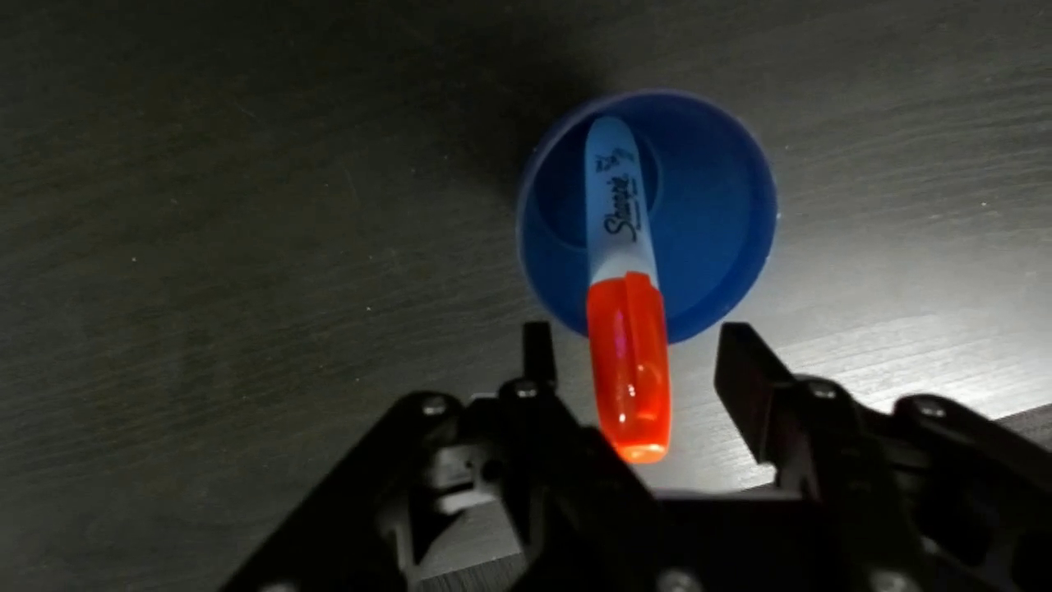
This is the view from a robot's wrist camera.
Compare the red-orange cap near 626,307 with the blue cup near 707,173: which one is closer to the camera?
the red-orange cap

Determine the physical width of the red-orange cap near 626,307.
approximately 1.9 centimeters

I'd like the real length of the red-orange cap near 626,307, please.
approximately 5.0 centimeters

